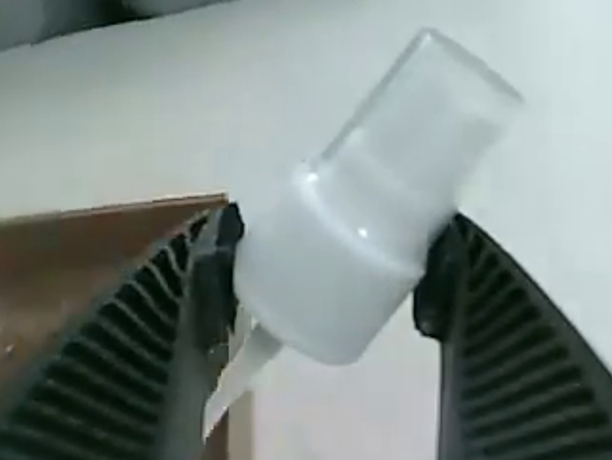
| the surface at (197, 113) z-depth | 514 mm |
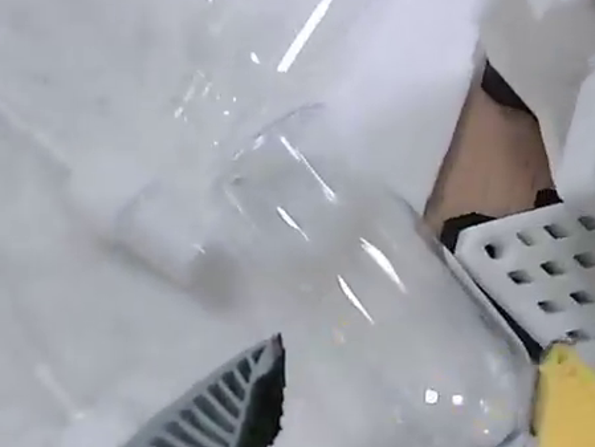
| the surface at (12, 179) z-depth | 184 mm |
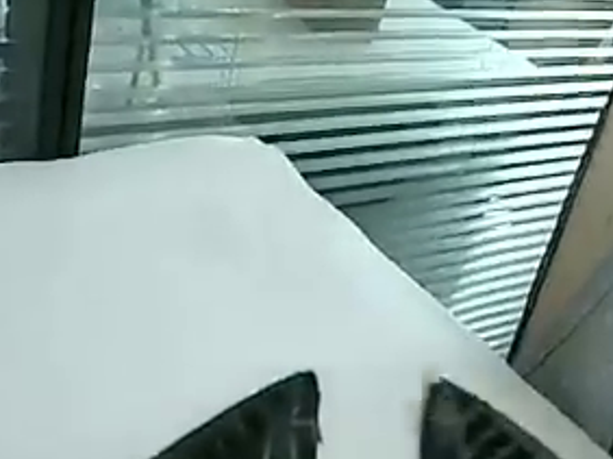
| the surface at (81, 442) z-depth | 520 mm |
